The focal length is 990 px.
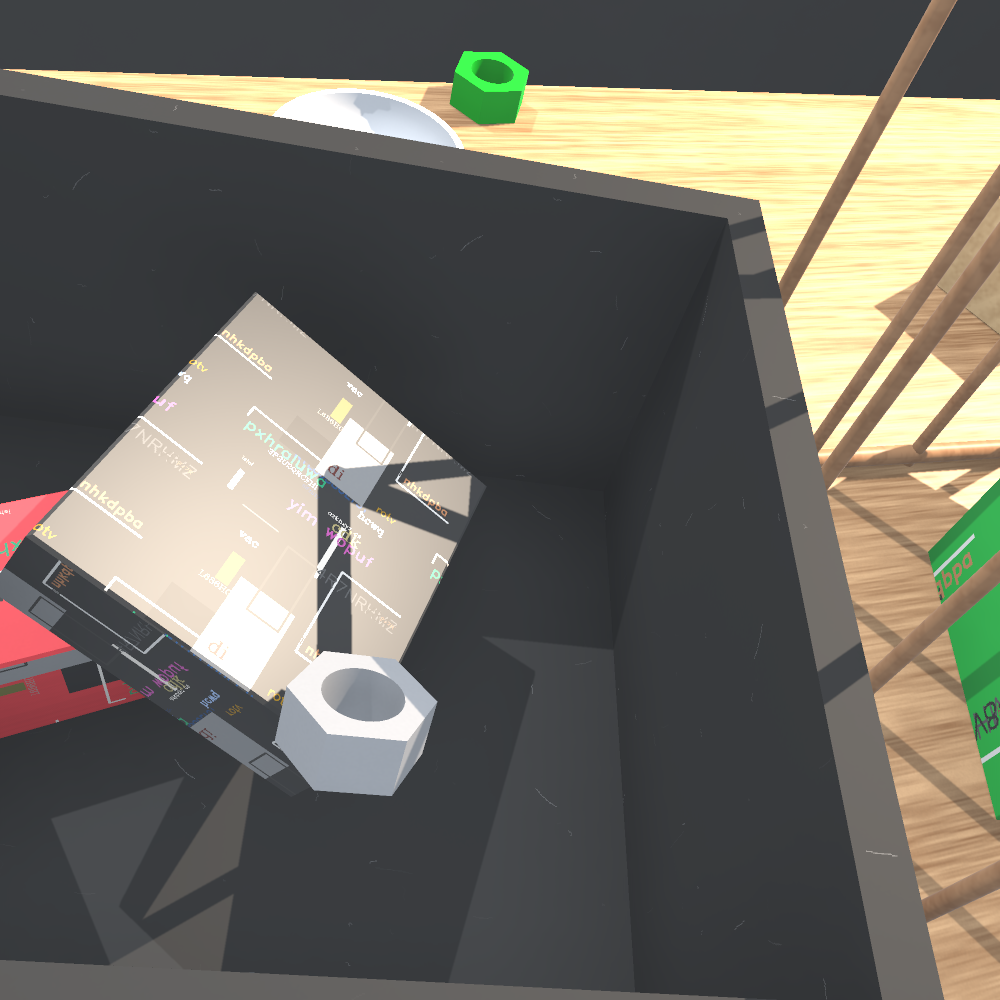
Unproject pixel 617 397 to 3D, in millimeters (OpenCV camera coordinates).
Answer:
(36, -32, 305)

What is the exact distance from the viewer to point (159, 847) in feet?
0.81

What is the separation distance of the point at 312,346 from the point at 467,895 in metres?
0.15

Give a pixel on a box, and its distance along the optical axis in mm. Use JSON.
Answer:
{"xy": [247, 536], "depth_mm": 215}

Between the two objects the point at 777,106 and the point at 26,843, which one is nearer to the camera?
the point at 26,843

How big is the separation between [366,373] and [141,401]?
0.07 meters

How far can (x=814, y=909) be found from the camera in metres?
0.17

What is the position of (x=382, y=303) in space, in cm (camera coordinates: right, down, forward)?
(-3.3, -5.5, 27.5)

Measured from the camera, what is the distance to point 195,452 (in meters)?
0.22

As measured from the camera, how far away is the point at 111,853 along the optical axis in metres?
0.24

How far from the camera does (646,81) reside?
804 mm

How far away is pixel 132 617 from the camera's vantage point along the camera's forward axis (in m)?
0.19

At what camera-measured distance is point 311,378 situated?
0.25 m

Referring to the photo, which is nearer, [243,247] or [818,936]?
[818,936]

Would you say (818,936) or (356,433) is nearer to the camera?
(818,936)

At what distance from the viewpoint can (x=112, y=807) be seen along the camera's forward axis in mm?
252

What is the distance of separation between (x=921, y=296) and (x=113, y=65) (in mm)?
601

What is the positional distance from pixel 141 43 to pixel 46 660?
1.906ft
